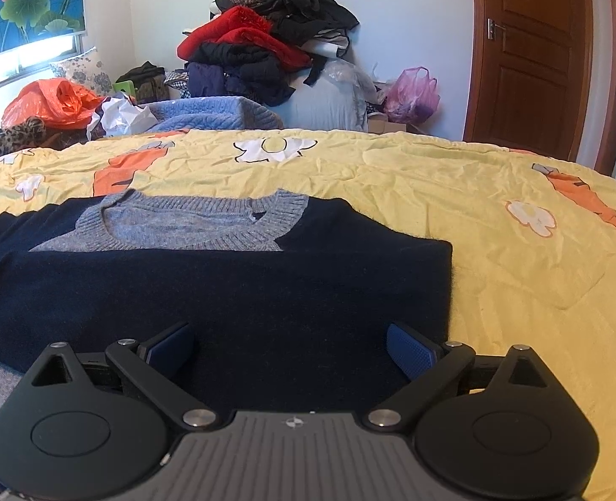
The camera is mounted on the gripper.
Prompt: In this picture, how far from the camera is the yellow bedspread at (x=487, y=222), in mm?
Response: about 229mm

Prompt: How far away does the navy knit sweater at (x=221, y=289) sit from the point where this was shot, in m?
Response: about 0.160m

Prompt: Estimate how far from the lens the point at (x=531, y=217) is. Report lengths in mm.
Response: about 237mm

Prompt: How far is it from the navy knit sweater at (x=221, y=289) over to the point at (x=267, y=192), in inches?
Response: about 5.2in

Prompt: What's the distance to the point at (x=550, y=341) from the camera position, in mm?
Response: about 133mm

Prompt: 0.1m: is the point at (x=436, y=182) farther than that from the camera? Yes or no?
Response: yes

